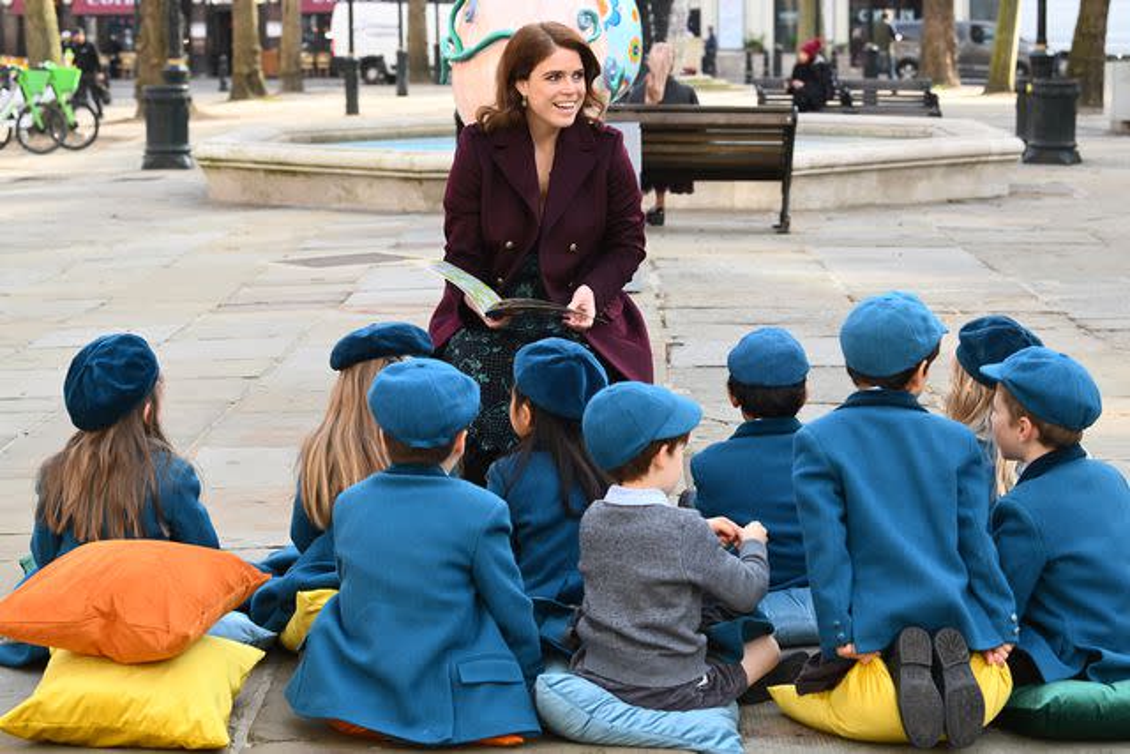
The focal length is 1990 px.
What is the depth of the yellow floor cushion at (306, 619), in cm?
531.2
